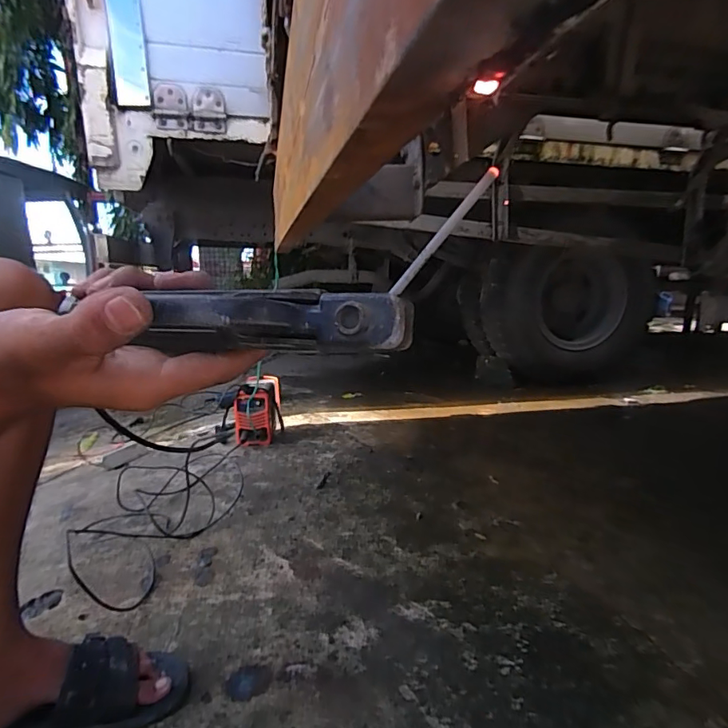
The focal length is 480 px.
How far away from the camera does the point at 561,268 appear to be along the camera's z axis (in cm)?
221.3

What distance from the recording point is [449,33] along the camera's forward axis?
0.476 ft

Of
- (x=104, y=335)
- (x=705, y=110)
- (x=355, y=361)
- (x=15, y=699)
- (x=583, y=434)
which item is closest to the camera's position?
(x=104, y=335)

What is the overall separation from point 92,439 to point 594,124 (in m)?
2.120

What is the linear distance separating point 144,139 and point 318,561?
1.453 m

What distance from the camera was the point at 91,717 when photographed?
1.675 feet

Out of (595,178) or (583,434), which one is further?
(595,178)

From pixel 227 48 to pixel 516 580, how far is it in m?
1.701

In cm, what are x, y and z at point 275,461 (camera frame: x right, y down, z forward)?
(-23.7, 26.6, 127.7)

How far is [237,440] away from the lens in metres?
1.421

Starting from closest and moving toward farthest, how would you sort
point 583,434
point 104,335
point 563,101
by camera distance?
point 104,335 → point 563,101 → point 583,434

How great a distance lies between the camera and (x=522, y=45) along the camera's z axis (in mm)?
155

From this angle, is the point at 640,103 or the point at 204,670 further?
the point at 640,103

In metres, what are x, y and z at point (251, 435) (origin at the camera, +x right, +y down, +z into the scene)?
(-0.344, 0.221, 1.453)

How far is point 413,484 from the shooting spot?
1.133 metres

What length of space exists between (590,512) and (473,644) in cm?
48.6

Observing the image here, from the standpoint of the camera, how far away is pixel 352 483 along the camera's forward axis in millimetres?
1148

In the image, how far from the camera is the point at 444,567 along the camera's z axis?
79.7cm

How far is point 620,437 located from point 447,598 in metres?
1.020

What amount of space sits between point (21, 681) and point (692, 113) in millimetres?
1295

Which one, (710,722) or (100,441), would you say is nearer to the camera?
(710,722)

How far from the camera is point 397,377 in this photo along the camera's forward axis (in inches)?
83.81

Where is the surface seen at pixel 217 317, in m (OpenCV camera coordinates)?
(-0.060, -0.019, 0.199)
